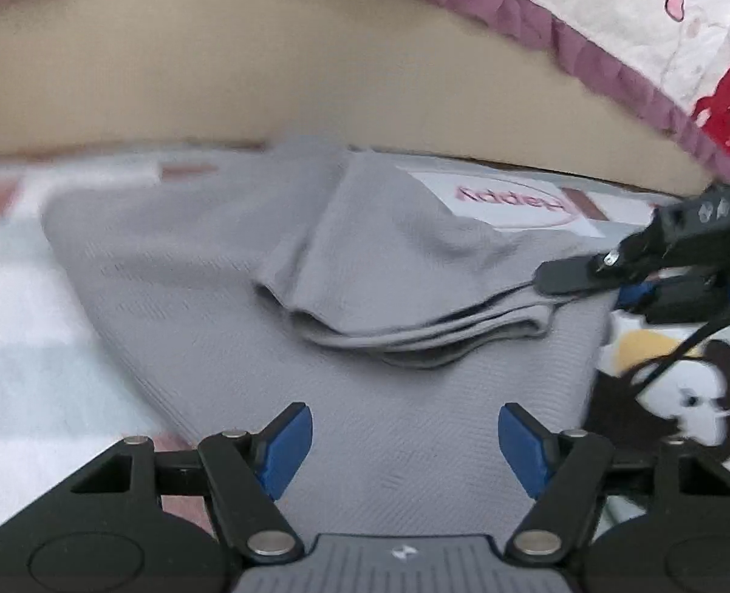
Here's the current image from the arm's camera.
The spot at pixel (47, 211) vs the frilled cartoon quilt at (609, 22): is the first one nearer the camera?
yes

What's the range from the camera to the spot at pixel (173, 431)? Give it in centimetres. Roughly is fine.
19

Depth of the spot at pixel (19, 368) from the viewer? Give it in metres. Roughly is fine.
0.19

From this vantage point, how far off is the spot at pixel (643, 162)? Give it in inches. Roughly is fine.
21

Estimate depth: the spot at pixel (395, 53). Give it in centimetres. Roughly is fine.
37

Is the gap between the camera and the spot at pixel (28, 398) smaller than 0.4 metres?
yes

